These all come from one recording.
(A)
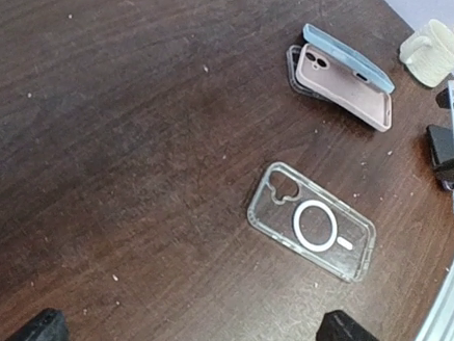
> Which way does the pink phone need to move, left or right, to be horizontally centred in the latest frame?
left
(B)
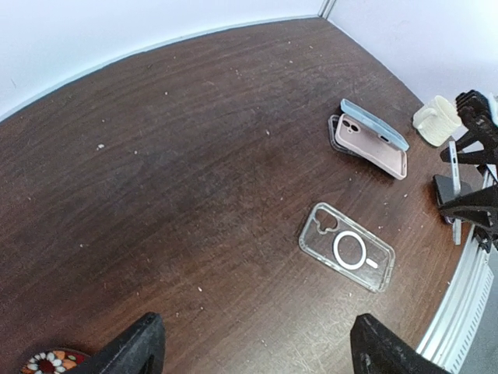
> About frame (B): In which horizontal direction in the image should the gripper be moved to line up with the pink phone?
right
